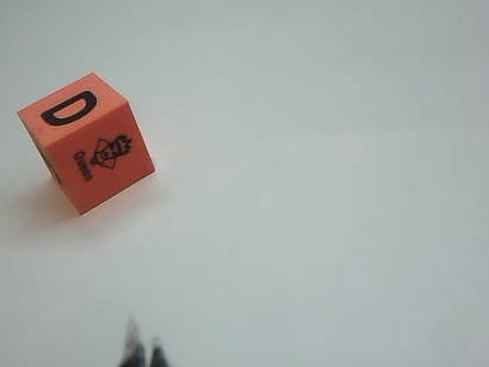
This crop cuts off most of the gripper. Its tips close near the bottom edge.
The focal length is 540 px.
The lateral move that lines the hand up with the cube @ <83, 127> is 0.055 m to the left.
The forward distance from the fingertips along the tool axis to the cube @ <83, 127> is 0.185 m.
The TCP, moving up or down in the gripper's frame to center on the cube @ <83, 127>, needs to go 0.058 m down.
